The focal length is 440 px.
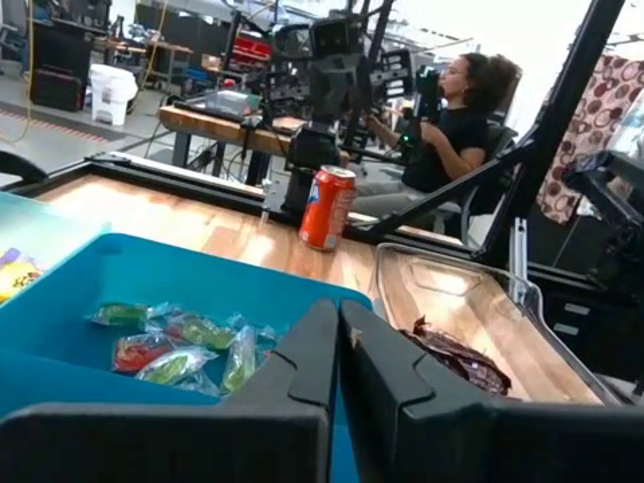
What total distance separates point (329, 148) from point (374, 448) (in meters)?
0.665

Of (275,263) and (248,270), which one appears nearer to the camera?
(248,270)

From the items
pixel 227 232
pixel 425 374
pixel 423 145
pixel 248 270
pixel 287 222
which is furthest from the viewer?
pixel 423 145

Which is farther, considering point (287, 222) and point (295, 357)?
point (287, 222)

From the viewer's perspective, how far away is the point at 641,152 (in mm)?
2507

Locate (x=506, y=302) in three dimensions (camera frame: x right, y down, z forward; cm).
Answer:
(28.5, 9.5, 68.5)

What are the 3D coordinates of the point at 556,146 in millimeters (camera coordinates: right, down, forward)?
(377, -152, 717)

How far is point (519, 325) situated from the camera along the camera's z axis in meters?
0.616

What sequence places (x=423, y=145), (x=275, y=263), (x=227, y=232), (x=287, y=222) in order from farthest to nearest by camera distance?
(x=423, y=145)
(x=287, y=222)
(x=227, y=232)
(x=275, y=263)

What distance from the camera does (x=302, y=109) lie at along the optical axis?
0.598 m

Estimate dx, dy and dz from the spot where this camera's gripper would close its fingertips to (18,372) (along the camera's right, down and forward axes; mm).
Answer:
(-173, 52, 120)

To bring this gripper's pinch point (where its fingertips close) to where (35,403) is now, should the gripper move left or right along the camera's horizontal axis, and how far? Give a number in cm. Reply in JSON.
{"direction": "left", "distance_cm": 17.0}

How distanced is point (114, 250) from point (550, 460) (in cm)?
41.4

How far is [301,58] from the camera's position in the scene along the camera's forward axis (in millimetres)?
544

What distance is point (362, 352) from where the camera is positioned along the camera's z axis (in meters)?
0.079

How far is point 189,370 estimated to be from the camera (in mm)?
305

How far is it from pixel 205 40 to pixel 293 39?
516.7 cm

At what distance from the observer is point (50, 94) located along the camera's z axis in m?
4.736

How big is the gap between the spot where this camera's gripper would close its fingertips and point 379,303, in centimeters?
46.0

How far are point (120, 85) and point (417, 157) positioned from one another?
165.45 inches

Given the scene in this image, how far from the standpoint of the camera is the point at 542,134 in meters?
0.712

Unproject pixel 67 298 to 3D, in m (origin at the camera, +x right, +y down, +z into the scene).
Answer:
(-0.201, 0.045, 0.331)

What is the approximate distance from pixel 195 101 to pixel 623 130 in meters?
2.711

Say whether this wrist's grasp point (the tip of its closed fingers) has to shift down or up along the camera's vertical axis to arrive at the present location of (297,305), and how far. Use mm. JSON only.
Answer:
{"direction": "down", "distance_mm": 41}

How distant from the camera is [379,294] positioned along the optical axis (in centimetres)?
58.7

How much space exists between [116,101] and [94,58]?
2.158 ft

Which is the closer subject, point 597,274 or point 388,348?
point 388,348
